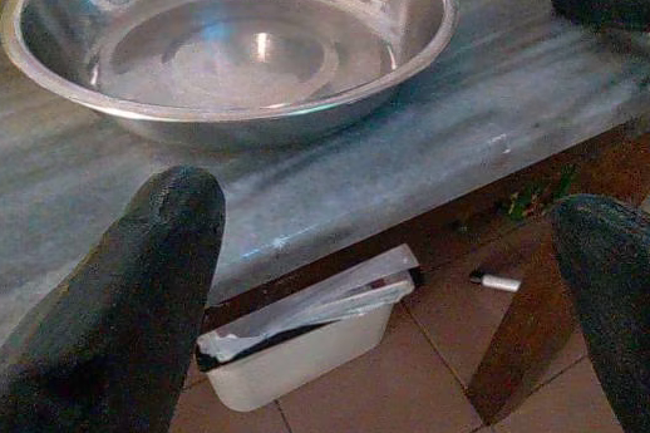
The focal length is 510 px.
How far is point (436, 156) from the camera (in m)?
0.181
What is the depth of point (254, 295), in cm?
15.8
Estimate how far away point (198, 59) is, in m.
0.215
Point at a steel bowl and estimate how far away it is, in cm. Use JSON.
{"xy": [254, 32], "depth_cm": 23.0}
